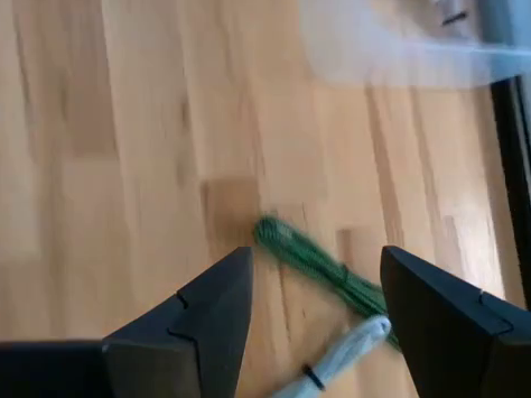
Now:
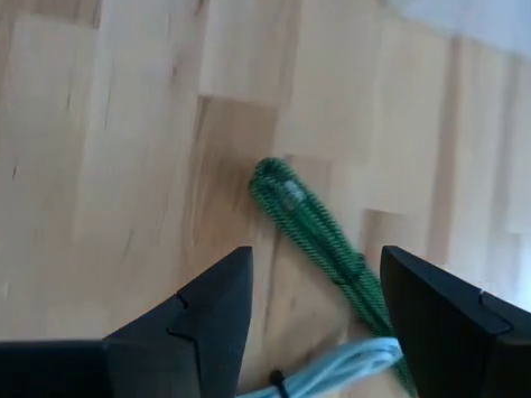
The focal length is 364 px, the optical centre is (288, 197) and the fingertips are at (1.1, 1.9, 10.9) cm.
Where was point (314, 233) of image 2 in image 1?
[305, 258]
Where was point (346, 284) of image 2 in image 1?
[339, 288]
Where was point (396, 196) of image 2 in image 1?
[356, 214]
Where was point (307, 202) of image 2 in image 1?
[295, 237]
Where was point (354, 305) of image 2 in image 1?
[348, 302]
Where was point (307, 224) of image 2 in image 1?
[299, 253]
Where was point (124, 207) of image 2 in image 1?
[168, 277]
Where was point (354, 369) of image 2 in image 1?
[359, 347]
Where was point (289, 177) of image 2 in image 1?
[280, 224]
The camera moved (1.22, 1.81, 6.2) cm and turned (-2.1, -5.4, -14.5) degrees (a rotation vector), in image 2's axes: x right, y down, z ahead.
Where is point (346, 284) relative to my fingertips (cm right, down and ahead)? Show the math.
Match in image 1: (339, 288)
Lens distortion: small
Corrected for the turn = (339, 288) rotated by (2.1, 5.4, 14.5) degrees = (350, 290)
Parallax in y = 290 - 284 = 6 px, too small to triangulate
Depth by eye ≈ 17.2 cm
Right of the camera = (x - centre x) × depth / focal length = (346 - 288) × 17.2 / 364 = 2.7 cm
Down from the camera = (y - centre y) × depth / focal length = (284 - 197) × 17.2 / 364 = 4.1 cm
Offset = (right, down, depth) - fingertips = (2.7, 4.1, 17.2) - (1.1, 1.9, 10.9) = (1.6, 2.2, 6.3) cm
If I closed now, would that point be between the fingertips? no
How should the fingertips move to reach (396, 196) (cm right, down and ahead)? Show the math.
Match in image 1: (356, 214)
Lens distortion: small
Corrected for the turn = (356, 214) rotated by (2.1, 5.4, 14.5) degrees = (387, 222)
Parallax in y = 222 - 196 = 26 px
Pixels from centre = 222 - 197 = 25 px
Depth = (focal length × move down - pixels from centre × move ahead) / parallax = (364 × 1.81 - 25 × 6.2) / 26 = (658.84 - 155) / 26 = 503.84 / 26 = 19.4 cm
Right of the camera = (x - centre x) × depth / focal length = (396 - 288) × 19.4 / 364 = 5.8 cm
Down from the camera = (y - centre y) × depth / focal length = (196 - 197) × 19.4 / 364 = -0.1 cm
Offset = (right, down, depth) - fingertips = (5.8, -0.1, 19.4) - (1.1, 1.9, 10.9) = (4.7, -2.0, 8.5) cm
If I closed now, would that point be between the fingertips? no
